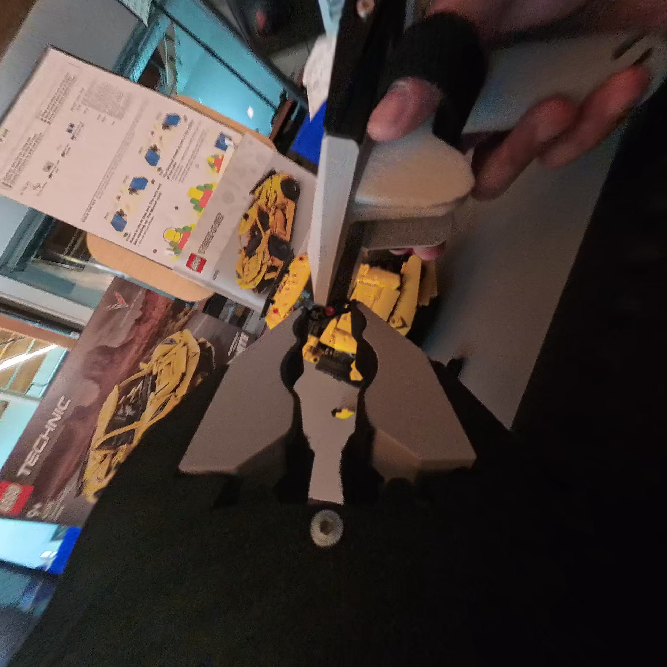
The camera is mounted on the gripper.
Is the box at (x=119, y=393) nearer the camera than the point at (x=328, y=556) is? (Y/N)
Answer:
N
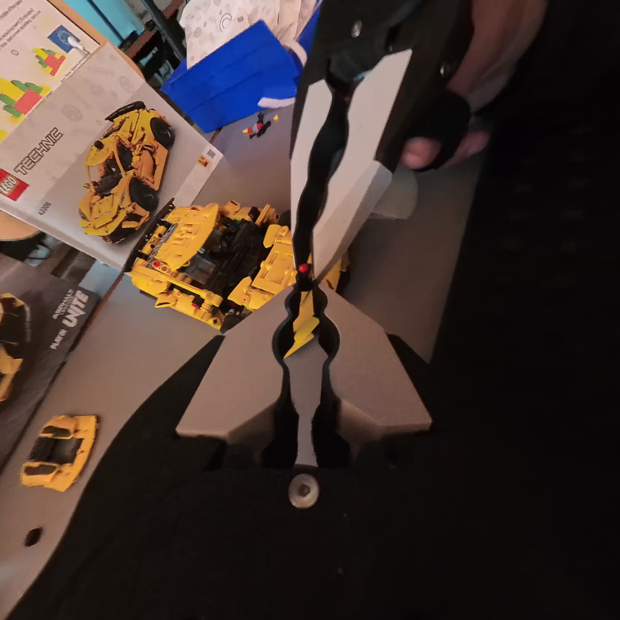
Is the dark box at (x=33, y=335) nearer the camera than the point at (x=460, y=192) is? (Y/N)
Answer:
N
